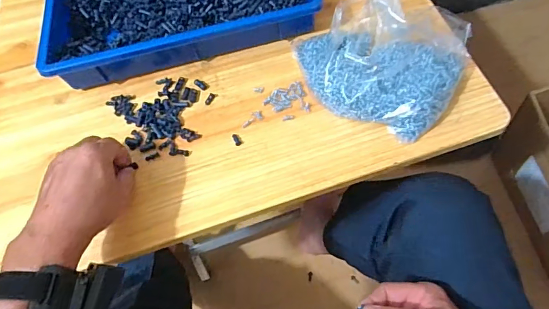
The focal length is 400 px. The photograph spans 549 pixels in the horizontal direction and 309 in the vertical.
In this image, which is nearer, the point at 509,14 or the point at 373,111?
the point at 373,111

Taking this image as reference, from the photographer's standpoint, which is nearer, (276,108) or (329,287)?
(276,108)

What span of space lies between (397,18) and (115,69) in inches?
14.97

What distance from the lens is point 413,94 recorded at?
45.9cm

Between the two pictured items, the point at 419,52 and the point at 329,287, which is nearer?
the point at 419,52

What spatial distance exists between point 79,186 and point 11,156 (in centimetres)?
20.5

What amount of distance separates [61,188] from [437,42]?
462 millimetres

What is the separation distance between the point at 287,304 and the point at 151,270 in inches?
12.79

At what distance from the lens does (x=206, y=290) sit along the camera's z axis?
97.4 centimetres

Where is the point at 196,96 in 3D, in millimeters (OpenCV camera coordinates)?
(-101, -79, 551)

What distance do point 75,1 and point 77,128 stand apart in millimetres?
206

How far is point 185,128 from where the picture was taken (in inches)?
20.87

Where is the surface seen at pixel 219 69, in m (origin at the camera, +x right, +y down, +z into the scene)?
(-0.074, -0.121, 0.570)

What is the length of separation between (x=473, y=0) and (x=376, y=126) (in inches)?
39.23

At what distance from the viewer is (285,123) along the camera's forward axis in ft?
1.671

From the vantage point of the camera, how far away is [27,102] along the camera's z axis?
59.2 cm

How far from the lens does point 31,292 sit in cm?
36.3

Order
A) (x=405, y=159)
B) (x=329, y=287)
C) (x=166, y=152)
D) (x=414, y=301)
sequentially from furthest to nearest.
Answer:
(x=329, y=287) → (x=166, y=152) → (x=405, y=159) → (x=414, y=301)

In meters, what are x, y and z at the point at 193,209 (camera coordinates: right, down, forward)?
(-0.088, 0.060, 0.479)

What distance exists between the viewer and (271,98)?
1.736 ft

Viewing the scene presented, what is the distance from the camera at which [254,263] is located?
3.195ft

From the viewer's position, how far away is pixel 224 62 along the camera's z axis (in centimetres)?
57.4

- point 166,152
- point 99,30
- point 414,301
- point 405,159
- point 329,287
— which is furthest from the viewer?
point 329,287
